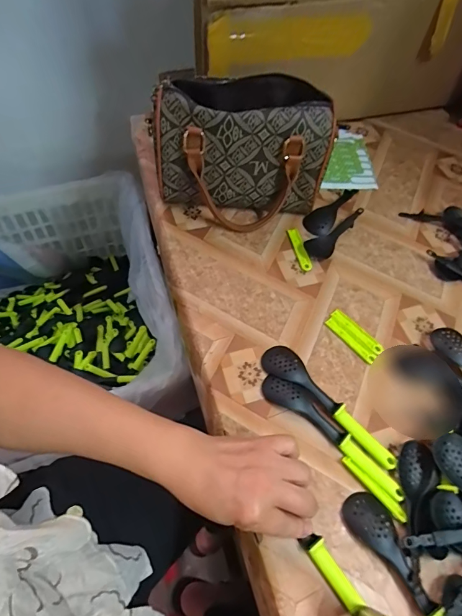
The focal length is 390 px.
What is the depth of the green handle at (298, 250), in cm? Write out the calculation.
Opposite edges: (291, 228), (308, 271)
True size across the line of sight ~ 6.6 cm
Apparent size = sqrt((308 - 291)**2 + (271 - 228)**2) = 46 px
Distance = focal length * true size / apparent size = 390 * 6.6 / 46 = 56.0 cm
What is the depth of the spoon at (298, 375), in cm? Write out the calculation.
Opposite edges: (263, 353), (396, 461)
True size across the line of sight ~ 18.7 cm
Apparent size = sqrt((396 - 263)**2 + (461 - 353)**2) = 171 px
Distance = focal length * true size / apparent size = 390 * 18.7 / 171 = 42.6 cm
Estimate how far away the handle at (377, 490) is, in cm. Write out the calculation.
Opposite edges: (343, 456), (406, 521)
True size across the line of sight ~ 8.9 cm
Apparent size = sqrt((406 - 343)**2 + (521 - 456)**2) = 91 px
Distance = focal length * true size / apparent size = 390 * 8.9 / 91 = 38.1 cm
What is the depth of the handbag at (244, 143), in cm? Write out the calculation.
Opposite edges: (152, 135), (335, 135)
True size across the line of sight ~ 24.6 cm
Apparent size = 335 - 152 = 183 px
Distance = focal length * true size / apparent size = 390 * 24.6 / 183 = 52.4 cm
